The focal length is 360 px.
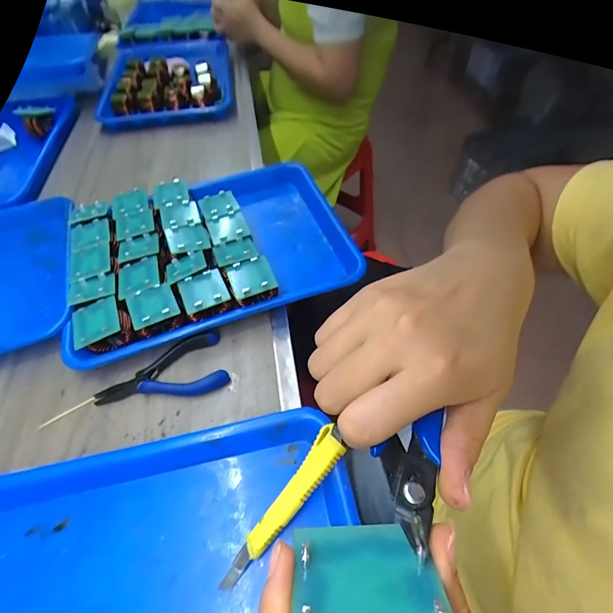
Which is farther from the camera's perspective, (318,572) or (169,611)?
(169,611)

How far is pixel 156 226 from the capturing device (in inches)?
17.93

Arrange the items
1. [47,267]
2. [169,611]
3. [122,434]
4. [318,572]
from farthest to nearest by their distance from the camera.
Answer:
[47,267] > [122,434] > [169,611] > [318,572]

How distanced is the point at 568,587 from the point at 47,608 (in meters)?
0.34

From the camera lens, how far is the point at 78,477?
0.30 meters

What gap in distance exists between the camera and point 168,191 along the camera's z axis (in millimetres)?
481

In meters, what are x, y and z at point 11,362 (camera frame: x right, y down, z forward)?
(-0.317, 0.060, 0.386)

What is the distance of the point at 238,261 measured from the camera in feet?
1.27

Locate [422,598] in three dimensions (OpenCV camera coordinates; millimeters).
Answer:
(34, 87, 106)

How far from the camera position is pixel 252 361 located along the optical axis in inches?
14.68

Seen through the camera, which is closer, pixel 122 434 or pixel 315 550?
pixel 315 550

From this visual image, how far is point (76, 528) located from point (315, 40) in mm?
1055

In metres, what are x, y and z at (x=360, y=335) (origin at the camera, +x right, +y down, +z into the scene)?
(0.024, 0.013, 0.162)

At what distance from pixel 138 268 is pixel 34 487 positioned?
0.718 feet

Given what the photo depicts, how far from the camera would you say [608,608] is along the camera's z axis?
0.565 feet

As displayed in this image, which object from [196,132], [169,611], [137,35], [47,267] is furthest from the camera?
[137,35]

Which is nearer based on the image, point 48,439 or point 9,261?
point 48,439

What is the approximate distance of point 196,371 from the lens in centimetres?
37.2

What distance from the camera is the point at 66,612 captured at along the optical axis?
0.26 meters

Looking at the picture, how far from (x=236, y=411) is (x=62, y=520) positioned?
6.25 inches

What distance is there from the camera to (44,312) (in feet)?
1.39

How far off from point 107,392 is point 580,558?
15.05 inches

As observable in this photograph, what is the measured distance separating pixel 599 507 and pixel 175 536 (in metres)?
0.29
